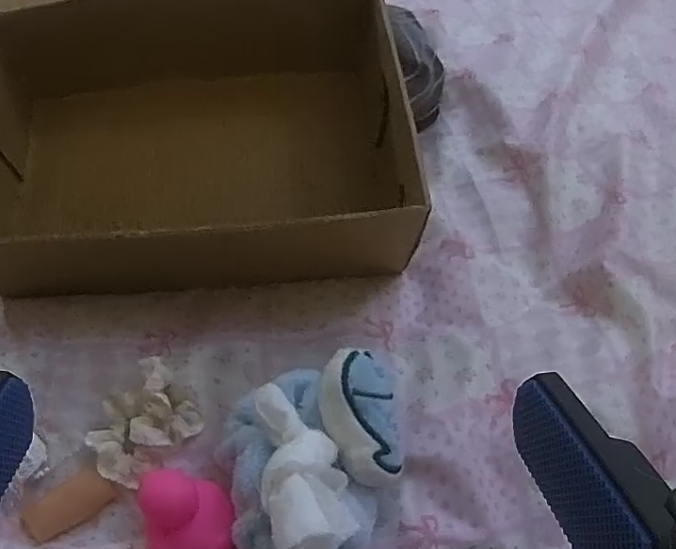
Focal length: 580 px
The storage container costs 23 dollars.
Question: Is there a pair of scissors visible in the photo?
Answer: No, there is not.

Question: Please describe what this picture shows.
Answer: The picture shows an empty open cardboard box on a pale pink patterned cloth, with a bright pink toy, a soft blue and white item, a tan object and a crumpled cream-coloured item in front of it, and gripper fingers at the edges.

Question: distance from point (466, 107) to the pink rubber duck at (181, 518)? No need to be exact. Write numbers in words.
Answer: thirty-nine centimetres

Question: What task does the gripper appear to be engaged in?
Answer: The gripper appears to be picking up small items, possibly to place them in a container.

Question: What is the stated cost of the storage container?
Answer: 23 dollars

